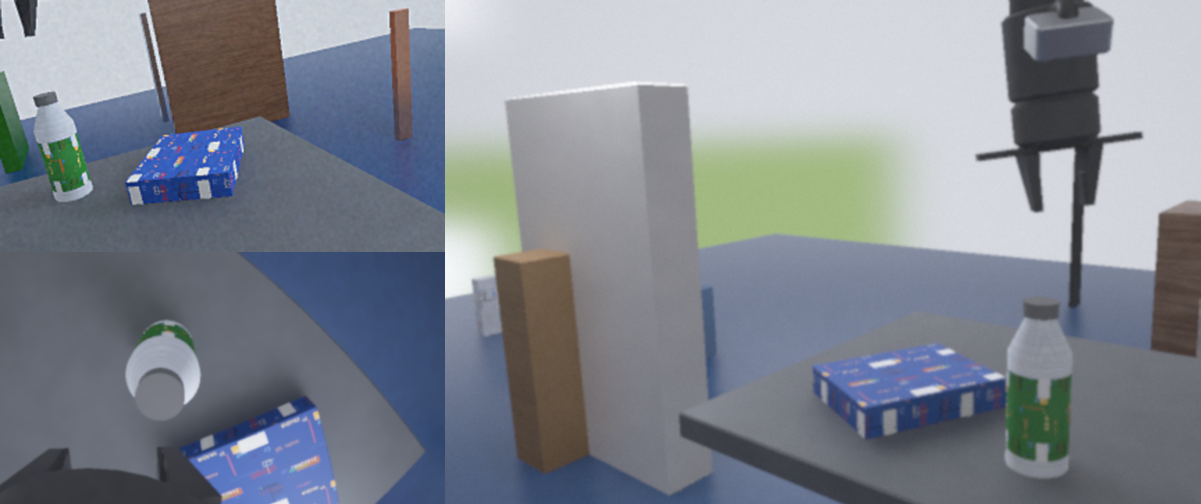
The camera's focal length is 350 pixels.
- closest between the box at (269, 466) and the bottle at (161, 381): The bottle.
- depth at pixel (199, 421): 37cm.
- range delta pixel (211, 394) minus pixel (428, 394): -90cm.
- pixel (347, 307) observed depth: 113cm.
